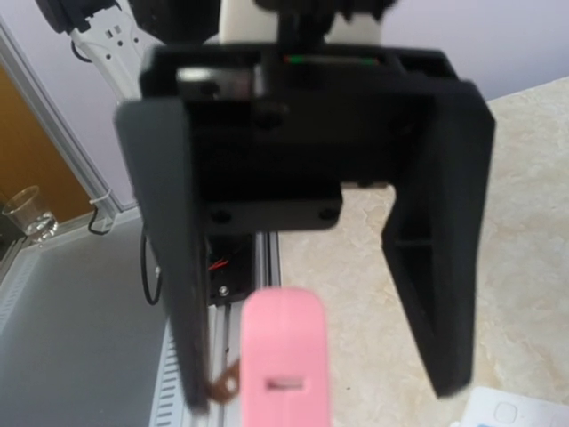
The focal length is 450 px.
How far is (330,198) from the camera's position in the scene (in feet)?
0.529

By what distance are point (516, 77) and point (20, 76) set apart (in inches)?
32.27

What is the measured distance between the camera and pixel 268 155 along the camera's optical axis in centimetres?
15.2

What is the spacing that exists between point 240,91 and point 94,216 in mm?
773

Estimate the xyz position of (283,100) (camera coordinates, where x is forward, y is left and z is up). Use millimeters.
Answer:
(122, -1, 31)

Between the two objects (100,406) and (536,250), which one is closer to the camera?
(536,250)

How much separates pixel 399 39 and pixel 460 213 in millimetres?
636

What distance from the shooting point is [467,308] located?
10.8 centimetres

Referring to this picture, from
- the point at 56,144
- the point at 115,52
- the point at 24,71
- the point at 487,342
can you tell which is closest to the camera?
the point at 487,342

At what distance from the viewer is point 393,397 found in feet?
1.233

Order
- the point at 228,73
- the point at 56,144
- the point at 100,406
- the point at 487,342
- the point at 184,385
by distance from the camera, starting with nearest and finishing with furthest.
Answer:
the point at 184,385
the point at 228,73
the point at 487,342
the point at 100,406
the point at 56,144

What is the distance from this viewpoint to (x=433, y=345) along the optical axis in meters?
0.119

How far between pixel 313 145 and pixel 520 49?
70.3 centimetres

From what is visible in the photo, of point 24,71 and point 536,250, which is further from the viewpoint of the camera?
point 24,71

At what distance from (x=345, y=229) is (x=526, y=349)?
0.268 meters

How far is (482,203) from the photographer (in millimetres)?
115

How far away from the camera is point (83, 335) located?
1.932 feet

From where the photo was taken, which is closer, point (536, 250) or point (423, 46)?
point (536, 250)

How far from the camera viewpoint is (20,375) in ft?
1.865

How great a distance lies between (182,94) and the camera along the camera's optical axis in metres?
0.134

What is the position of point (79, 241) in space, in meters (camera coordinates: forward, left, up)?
(0.800, 0.373, -0.051)

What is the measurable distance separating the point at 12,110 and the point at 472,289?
88.5cm

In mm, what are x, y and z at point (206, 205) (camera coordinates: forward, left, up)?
(156, 25, 3)
